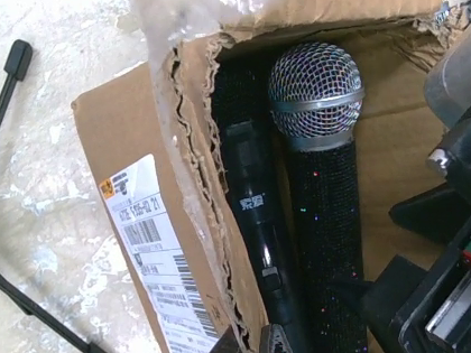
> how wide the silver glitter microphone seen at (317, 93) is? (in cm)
4.8
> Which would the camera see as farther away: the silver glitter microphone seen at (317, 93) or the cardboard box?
silver glitter microphone
